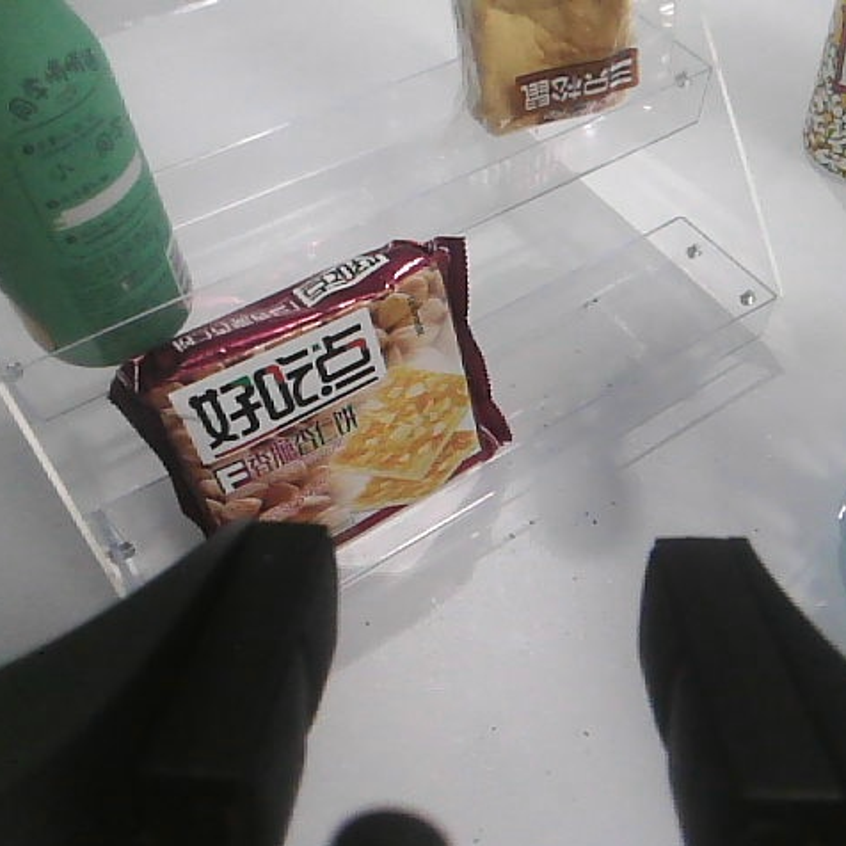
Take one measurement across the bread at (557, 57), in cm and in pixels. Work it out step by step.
True span ≈ 8.2 cm
Edges: (463, 69), (636, 47)
Span in pixels = √((636 - 463)² + (69 - 47)²) = 174 px
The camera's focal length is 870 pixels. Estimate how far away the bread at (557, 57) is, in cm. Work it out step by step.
Distance from the camera = focal length × true span / span in pixels = 870 × 8.2 / 174 = 41.0 cm
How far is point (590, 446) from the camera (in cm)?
44.9
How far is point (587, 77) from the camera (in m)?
0.406
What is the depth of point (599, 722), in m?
0.366
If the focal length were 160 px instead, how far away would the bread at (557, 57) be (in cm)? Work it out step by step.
Distance from the camera = focal length × true span / span in pixels = 160 × 8.2 / 174 = 7.5 cm
